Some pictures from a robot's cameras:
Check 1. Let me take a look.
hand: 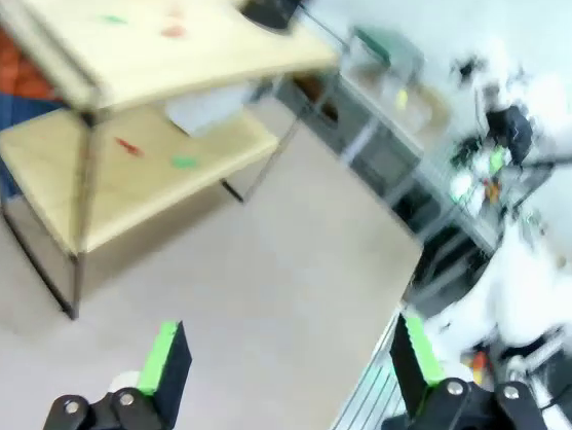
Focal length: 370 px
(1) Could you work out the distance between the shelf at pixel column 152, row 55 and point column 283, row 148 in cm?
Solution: 74.9 centimetres
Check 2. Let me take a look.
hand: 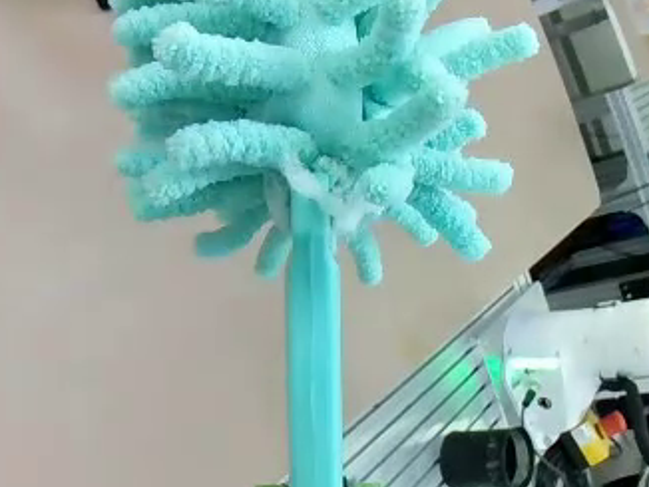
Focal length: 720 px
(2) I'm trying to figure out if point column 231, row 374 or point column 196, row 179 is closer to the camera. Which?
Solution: point column 196, row 179
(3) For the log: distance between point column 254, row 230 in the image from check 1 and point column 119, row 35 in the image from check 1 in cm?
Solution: 51.0 centimetres
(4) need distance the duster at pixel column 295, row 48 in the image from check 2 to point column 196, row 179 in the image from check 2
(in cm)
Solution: 2.8 centimetres
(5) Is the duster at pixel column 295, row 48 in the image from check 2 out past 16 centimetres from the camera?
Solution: no
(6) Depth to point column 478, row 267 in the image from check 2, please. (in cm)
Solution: 83.6 centimetres
